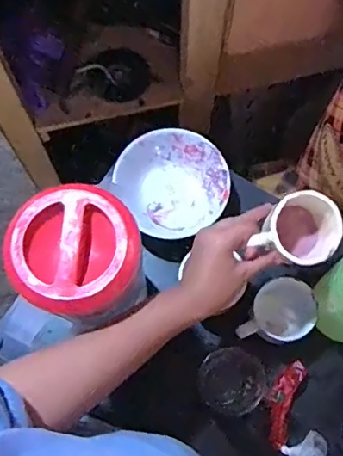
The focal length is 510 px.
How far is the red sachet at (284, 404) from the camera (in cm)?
66.4
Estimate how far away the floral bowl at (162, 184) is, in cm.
72.0
